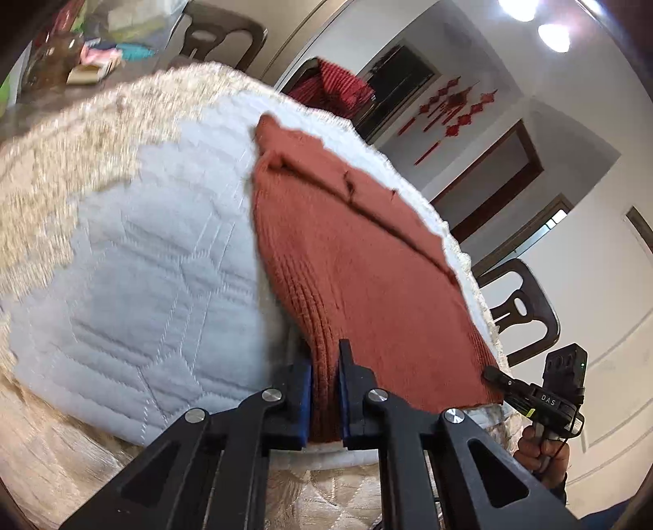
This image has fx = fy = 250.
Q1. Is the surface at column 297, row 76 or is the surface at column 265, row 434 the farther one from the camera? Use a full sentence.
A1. Out of the surface at column 297, row 76 and the surface at column 265, row 434, the one further from the camera is the surface at column 297, row 76.

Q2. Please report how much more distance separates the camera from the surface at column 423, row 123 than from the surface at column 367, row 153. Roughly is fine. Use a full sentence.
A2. Behind the surface at column 367, row 153, at a greater camera distance, sits the surface at column 423, row 123, by 2.03 m.

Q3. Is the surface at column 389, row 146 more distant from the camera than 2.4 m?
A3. Yep

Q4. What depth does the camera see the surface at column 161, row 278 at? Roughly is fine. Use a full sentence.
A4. The surface at column 161, row 278 is at a depth of 0.10 m.

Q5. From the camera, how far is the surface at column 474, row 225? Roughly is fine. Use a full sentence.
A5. Seen from the camera, the surface at column 474, row 225 lies at a depth of 2.73 m.

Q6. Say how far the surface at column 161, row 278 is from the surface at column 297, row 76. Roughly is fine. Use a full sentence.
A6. Measured in 3D, the distance from the surface at column 161, row 278 to the surface at column 297, row 76 is 1.19 m.

